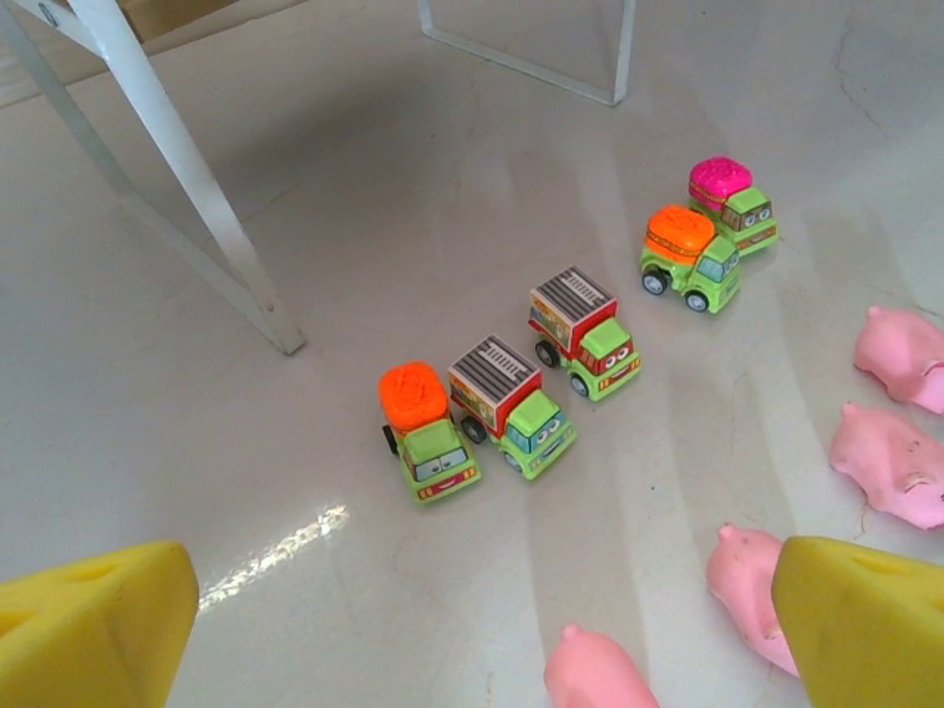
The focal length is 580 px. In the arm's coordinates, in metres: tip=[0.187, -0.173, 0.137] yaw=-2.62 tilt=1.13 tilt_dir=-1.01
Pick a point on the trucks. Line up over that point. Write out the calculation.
Trucks: pixel (509, 406)
Where the gripper would land: (513, 697)
Error right in the image ≈ 0.005 m
Error up in the image ≈ 0.094 m
Image right, in the arm's axes = (cos(yaw), sin(yaw)) = (cos(-2.62), sin(-2.62)) = (-0.867, -0.498)
Image up, in the arm's axes = (-sin(yaw), cos(yaw)) = (0.498, -0.867)
Move = error right × image right + error up × image up = 0.005 × (-0.867, -0.498) + 0.094 × (0.498, -0.867) = (0.042, -0.084) m
Target = tip + move = (0.187, -0.173) + (0.042, -0.084) = (0.229, -0.257) m
Distance to move = √(0.042² + (-0.084)²) = 0.094 m
Lined up already (within 0.02 m)? 0.094 ≥ 0.02, so no
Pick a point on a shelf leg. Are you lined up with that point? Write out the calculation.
Shelf leg: pixel (162, 148)
Where the gripper would land: (513, 697)
Error right in the image ≈ -0.112 m
Error up in the image ≈ 0.153 m
Image right, in the arm's axes = (cos(yaw), sin(yaw)) = (cos(-2.62), sin(-2.62)) = (-0.867, -0.498)
Image up, in the arm's axes = (-sin(yaw), cos(yaw)) = (0.498, -0.867)
Move = error right × image right + error up × image up = -0.112 × (-0.867, -0.498) + 0.153 × (0.498, -0.867) = (0.173, -0.077) m
Target = tip + move = (0.187, -0.173) + (0.173, -0.077) = (0.360, -0.250) m
Distance to move = √(0.173² + (-0.077)²) = 0.189 m
Lined up (within 0.02 m)? 0.189 ≥ 0.02, so no
